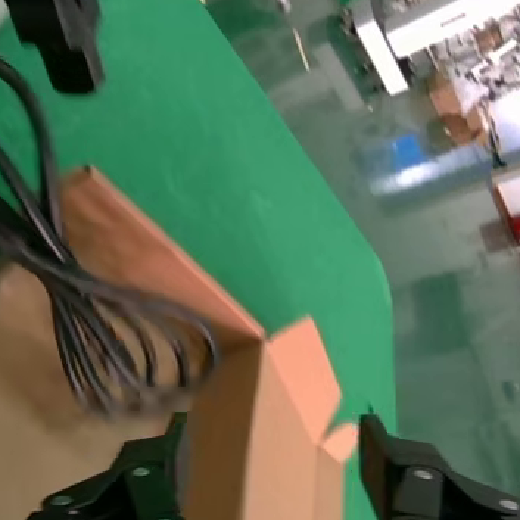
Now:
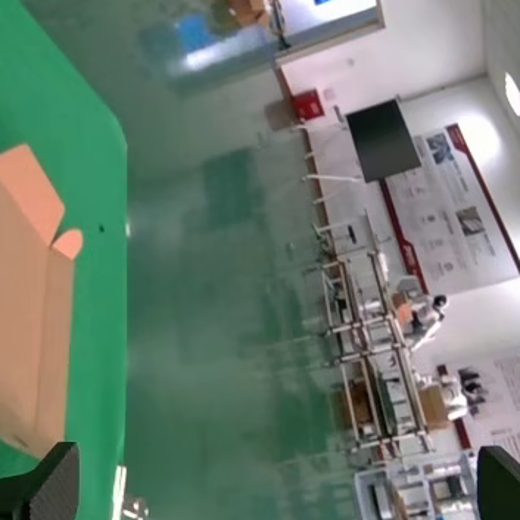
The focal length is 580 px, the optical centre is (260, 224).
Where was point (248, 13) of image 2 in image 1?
[463, 132]
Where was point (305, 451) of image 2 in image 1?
out of view
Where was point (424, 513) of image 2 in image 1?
out of view
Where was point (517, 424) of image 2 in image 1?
out of view
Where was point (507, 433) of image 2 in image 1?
out of view
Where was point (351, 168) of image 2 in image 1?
out of view
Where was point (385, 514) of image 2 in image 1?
out of view
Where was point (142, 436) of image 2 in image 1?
out of view
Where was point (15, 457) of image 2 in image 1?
out of view
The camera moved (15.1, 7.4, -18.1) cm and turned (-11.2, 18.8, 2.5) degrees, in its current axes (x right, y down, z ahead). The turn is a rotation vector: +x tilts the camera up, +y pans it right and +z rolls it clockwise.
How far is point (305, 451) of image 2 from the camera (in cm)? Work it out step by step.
Same point in image 1: out of view, so can't triangulate
Estimated depth ~ 391.2 cm
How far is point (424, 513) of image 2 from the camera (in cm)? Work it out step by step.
Same point in image 1: out of view, so can't triangulate
Estimated depth ~ 455.5 cm
